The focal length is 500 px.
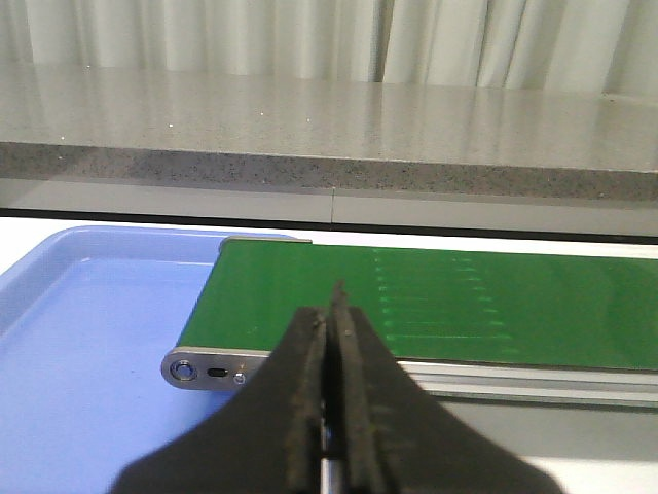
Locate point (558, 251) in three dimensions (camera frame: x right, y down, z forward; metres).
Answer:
(0.267, 0.032, 0.592)

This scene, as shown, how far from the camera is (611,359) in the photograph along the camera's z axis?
1.014 ft

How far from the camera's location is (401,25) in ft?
3.45

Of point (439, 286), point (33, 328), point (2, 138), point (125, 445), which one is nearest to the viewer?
point (125, 445)

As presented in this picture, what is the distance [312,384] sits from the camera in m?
0.08

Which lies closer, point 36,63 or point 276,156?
point 276,156

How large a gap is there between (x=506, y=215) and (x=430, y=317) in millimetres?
330

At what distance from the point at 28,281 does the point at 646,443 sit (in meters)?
0.49

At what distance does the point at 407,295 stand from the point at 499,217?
0.31m

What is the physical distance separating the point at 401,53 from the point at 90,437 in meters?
0.96

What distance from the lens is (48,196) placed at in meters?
0.61

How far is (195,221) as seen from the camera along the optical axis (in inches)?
24.66

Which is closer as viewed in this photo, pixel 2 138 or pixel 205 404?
pixel 205 404

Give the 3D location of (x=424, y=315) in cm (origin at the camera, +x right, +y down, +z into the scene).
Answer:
(6.4, 6.2, 34.5)

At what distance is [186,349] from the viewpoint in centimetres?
29.7

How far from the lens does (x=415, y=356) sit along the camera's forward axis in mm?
304

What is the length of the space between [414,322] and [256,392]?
0.884 feet

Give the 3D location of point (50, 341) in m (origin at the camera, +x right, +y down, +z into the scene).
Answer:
(-0.219, 0.092, 0.399)

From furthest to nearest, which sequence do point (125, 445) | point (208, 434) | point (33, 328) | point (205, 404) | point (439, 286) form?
point (33, 328) → point (439, 286) → point (205, 404) → point (125, 445) → point (208, 434)

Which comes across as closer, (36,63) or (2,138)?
(2,138)

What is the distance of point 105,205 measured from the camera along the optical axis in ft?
2.02

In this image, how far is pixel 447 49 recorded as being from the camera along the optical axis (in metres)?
1.08

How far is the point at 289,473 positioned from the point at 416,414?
0.89 inches
